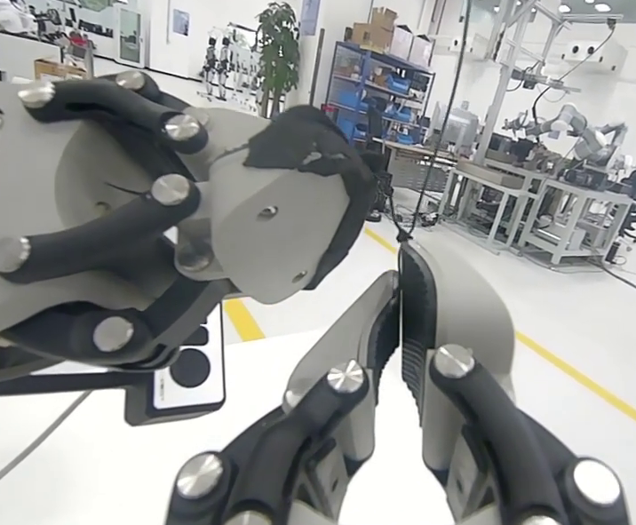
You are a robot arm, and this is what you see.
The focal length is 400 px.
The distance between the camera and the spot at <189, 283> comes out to 11 cm.
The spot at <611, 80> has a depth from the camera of 653 cm.
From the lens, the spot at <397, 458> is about 50 cm away.
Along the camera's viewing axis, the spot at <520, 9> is 366 cm out.
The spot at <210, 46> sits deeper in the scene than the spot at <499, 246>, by 354 cm.
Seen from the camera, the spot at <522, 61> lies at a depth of 424 cm.
